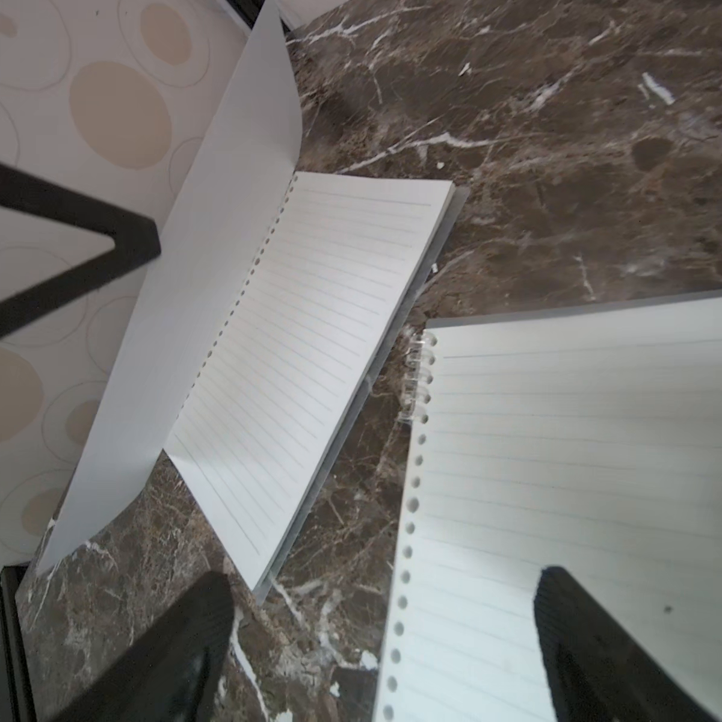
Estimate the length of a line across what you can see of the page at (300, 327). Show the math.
Physical size ≈ 25.8 cm
Opposite edges: (207, 516), (374, 179)
Size in pixels = √((374 - 207)² + (516 - 179)²) = 376 px
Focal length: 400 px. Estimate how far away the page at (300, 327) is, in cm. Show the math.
Distance = focal length · physical size / size in pixels = 400 · 25.8 / 376 = 27.4 cm
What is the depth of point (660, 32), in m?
0.203
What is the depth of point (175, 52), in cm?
50.5
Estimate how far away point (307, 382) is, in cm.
26.9
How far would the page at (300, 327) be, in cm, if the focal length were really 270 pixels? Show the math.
Distance = focal length · physical size / size in pixels = 270 · 25.8 / 376 = 18.5 cm
